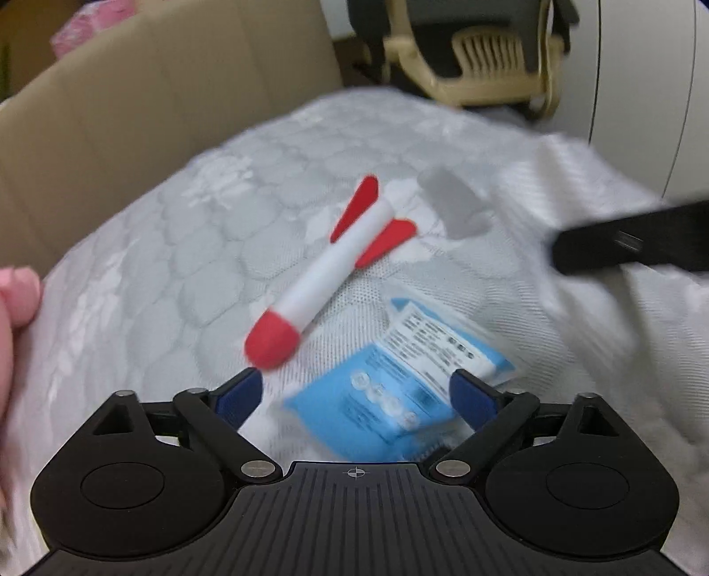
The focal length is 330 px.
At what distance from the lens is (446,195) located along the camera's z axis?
27.5 cm

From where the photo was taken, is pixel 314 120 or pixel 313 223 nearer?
pixel 313 223

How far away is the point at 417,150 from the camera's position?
36.2cm

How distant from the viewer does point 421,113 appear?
43.6 cm

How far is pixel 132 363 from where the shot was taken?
235mm

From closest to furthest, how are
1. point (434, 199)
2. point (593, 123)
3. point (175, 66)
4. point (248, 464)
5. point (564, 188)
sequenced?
point (248, 464) → point (564, 188) → point (434, 199) → point (175, 66) → point (593, 123)

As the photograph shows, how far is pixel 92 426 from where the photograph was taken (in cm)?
6.2

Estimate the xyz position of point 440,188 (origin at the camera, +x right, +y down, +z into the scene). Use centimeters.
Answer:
(7.5, -9.0, 27.9)

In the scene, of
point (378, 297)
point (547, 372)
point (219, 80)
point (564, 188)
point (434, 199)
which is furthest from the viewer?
point (219, 80)

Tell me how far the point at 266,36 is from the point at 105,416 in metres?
0.67

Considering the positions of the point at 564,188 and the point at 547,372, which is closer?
the point at 564,188

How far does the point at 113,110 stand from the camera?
39.4 centimetres

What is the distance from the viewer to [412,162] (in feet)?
1.13

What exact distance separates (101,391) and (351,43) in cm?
72.2

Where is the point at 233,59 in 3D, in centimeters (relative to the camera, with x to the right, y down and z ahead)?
(-22.7, -42.6, 47.0)

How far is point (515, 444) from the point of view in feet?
0.24

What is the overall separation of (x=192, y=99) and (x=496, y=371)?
2.037 ft

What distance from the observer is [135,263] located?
0.33 meters

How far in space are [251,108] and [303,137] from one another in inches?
7.94

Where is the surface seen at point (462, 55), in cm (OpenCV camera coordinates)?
(22.3, -49.0, 53.6)

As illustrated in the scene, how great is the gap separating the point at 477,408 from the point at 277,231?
254 mm

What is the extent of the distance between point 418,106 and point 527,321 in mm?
405

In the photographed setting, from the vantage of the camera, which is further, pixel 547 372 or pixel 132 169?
pixel 132 169
